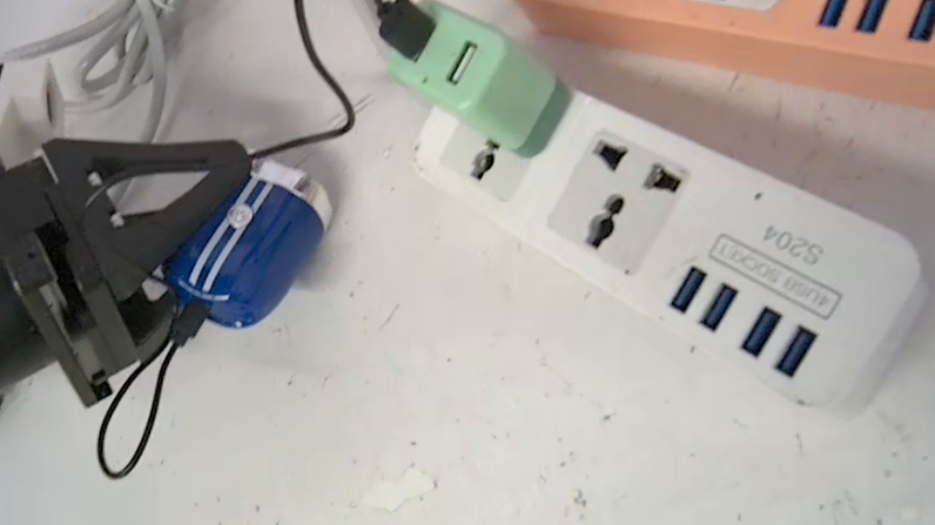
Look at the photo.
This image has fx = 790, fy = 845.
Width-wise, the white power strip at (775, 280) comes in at 5 cm.
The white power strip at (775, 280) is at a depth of 21 cm.
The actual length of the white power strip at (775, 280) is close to 16 cm.
